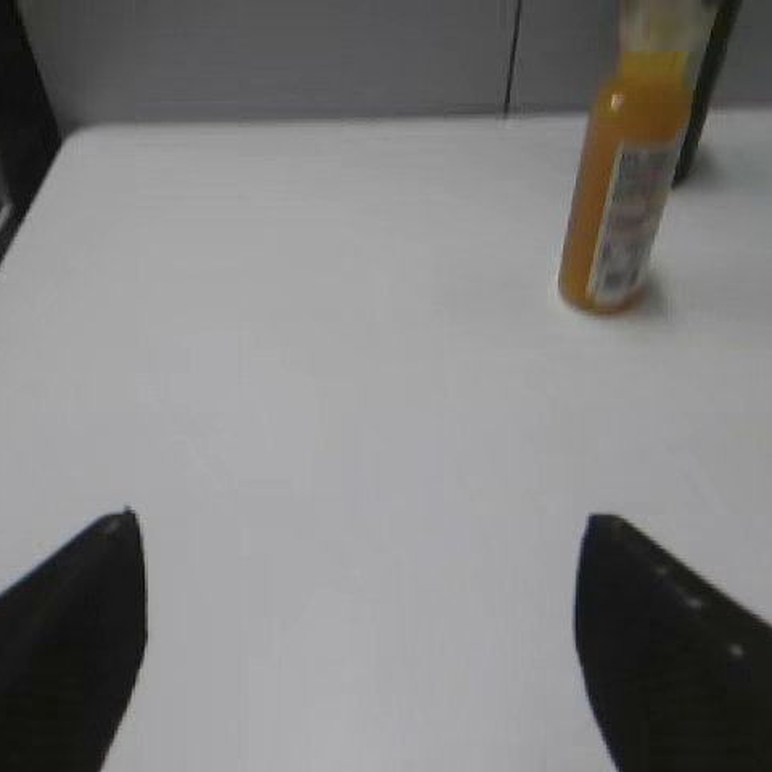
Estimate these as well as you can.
Prompt: Along the approach axis only, how far from the fingertips to the juice bottle at pixel x=621, y=179? Measure in centimeters. A rough figure will do. Leave out the unit.
Response: 36

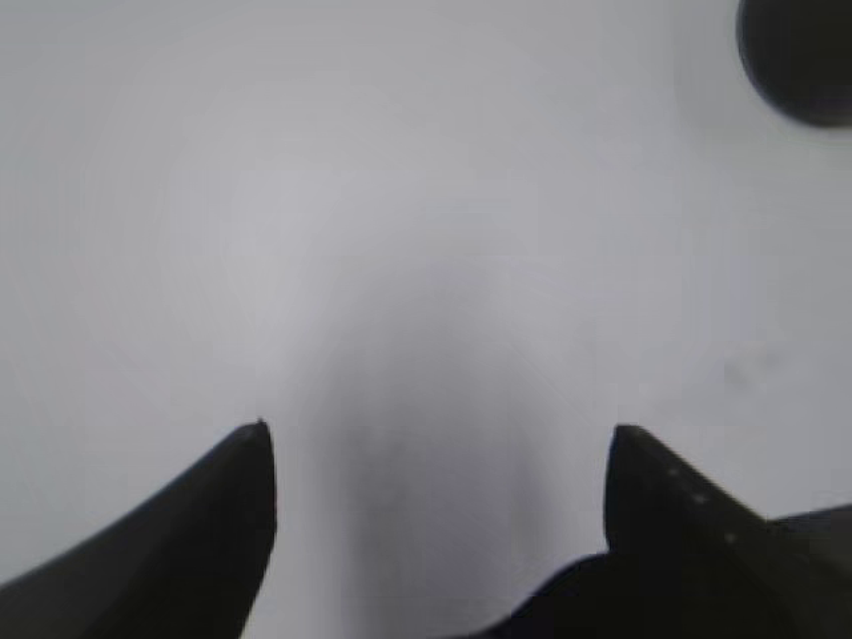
Prompt: Along the approach axis only, how far from the fingertips to the mug at pixel x=799, y=55? Measure in centimeters. A rough figure will do. Leave out the unit.
Response: 21

